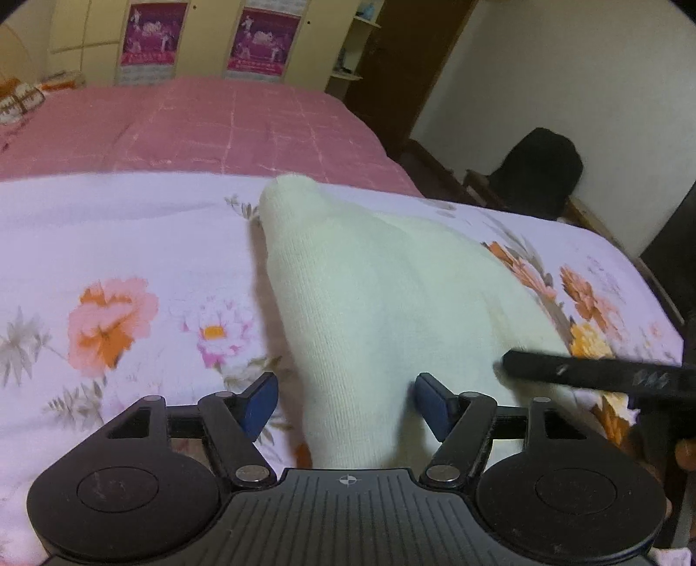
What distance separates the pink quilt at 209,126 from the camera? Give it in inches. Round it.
34 inches
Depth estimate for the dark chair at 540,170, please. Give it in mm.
1760 millimetres
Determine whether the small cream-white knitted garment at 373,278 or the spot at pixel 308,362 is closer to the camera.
the spot at pixel 308,362
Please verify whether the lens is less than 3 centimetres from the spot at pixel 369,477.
no
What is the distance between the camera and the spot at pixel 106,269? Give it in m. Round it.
0.16 metres
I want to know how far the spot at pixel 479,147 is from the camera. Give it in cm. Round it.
241 centimetres
